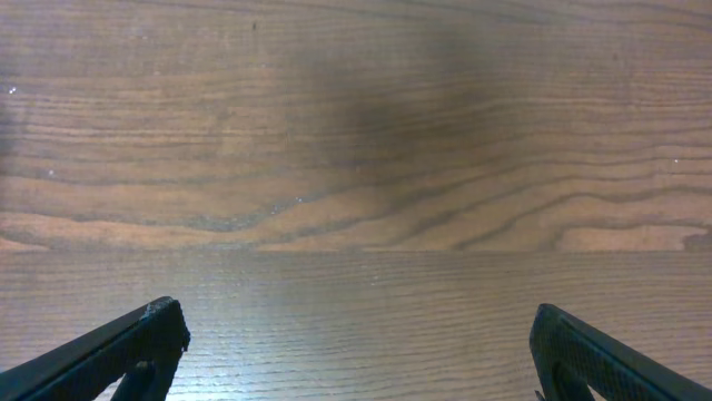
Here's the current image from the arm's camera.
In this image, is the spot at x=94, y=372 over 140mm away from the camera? Nope
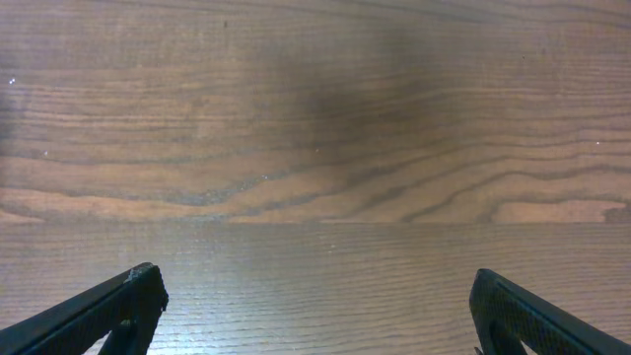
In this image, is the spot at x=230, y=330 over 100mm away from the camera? Yep
